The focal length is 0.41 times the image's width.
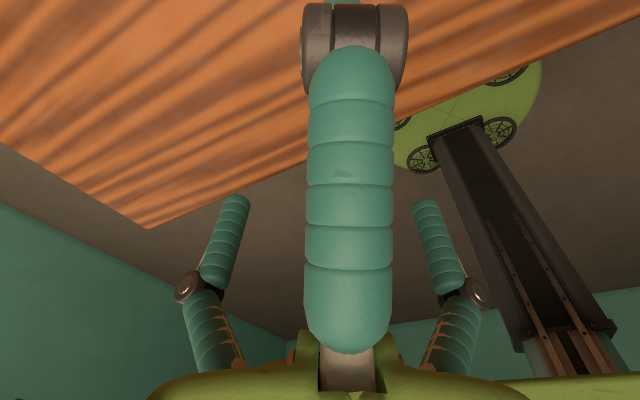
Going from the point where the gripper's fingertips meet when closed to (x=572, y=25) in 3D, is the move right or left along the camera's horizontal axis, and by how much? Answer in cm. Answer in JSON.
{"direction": "right", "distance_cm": 24.7}

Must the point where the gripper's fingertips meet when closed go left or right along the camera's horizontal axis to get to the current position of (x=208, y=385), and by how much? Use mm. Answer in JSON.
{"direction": "left", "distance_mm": 22}

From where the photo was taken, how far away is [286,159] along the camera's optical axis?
415 millimetres

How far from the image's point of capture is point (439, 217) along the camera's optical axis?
13.6 centimetres

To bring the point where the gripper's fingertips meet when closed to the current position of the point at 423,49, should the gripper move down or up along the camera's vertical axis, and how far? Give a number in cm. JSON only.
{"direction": "up", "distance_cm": 14.3}

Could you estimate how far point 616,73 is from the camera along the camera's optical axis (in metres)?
1.01

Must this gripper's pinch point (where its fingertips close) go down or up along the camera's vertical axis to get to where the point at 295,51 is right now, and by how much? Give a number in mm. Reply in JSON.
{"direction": "up", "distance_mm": 144}

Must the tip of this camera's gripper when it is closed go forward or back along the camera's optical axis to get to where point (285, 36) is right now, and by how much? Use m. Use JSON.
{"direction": "forward", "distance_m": 0.163}

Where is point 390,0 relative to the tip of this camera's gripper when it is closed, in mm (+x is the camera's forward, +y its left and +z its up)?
(138, -62, 174)

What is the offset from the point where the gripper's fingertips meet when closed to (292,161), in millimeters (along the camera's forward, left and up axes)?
(288, 47, 40)

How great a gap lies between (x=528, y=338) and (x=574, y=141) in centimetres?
114.8

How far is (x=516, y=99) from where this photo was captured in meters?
0.84

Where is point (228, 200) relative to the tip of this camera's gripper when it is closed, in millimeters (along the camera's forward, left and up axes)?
(13, 53, -18)

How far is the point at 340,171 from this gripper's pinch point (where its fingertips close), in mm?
92

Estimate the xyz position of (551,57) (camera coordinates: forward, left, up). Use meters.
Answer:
(0.973, -0.809, 0.498)

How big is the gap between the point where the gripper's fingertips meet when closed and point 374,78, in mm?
90

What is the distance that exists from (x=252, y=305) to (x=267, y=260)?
0.89m

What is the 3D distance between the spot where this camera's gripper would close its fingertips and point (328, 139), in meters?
0.09

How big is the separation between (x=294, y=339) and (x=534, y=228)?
3.36 metres

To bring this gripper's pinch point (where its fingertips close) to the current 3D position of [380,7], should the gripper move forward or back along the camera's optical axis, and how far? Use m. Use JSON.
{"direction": "back", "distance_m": 0.088}
